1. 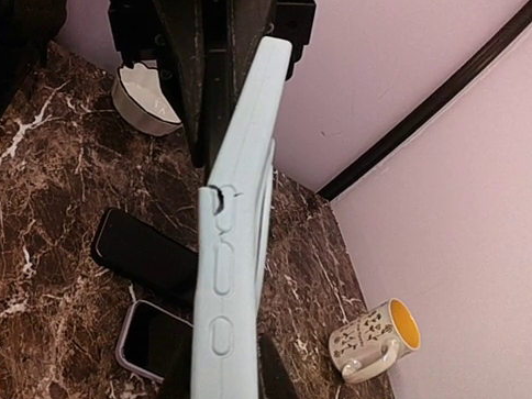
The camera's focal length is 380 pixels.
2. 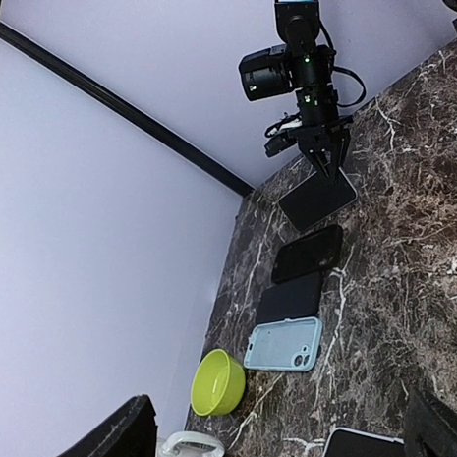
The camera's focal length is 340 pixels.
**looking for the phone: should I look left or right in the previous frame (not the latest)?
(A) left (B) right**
A

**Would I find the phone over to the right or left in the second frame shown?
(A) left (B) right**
B

